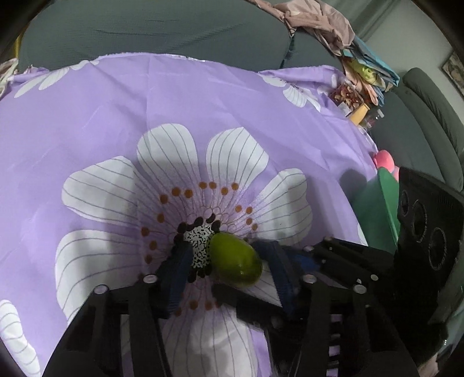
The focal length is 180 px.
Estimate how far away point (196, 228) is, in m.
0.125
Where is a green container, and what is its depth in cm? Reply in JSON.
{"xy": [383, 209], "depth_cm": 16.2}
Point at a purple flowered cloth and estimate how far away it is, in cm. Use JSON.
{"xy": [116, 116], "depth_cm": 14.0}
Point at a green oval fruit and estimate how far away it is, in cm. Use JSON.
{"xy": [235, 262], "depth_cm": 11.2}
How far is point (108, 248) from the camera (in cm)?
9.1
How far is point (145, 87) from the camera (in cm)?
19.2
